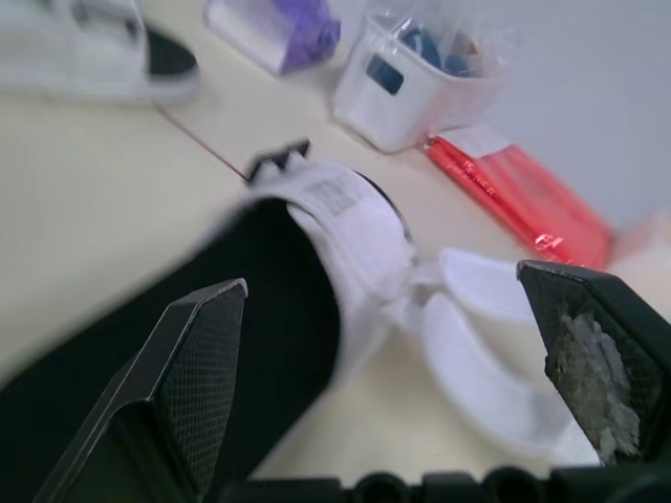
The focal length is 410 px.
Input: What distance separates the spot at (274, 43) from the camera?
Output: 0.406 metres
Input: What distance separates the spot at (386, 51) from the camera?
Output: 0.364 metres
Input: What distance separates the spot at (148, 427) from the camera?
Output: 0.059 metres
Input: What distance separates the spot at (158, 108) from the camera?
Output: 0.292 metres
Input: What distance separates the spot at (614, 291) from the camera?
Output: 0.071 metres
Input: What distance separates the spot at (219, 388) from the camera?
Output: 0.082 metres
